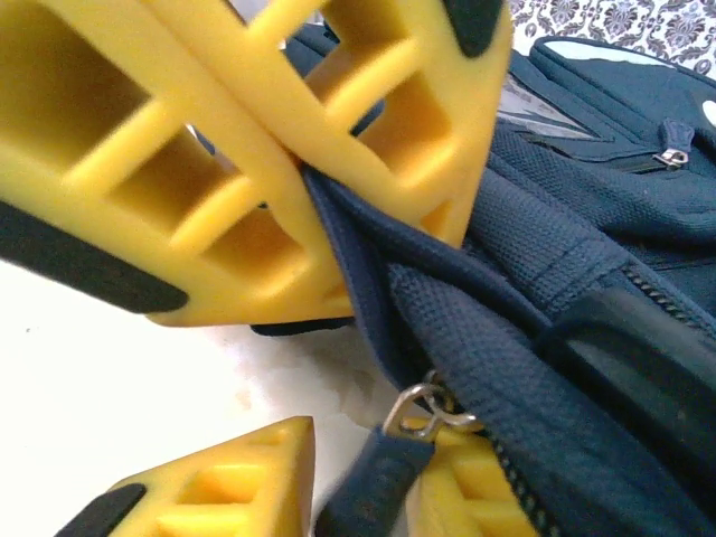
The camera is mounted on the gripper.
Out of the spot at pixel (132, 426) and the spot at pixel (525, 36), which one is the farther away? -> the spot at pixel (525, 36)
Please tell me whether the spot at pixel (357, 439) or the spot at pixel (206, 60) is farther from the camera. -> the spot at pixel (357, 439)
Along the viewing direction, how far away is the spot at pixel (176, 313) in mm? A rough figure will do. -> 50 mm
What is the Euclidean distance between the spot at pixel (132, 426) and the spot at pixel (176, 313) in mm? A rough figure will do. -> 129 mm
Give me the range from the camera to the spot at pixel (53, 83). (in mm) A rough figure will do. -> 37 mm
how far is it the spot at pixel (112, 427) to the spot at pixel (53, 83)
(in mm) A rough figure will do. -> 148 mm
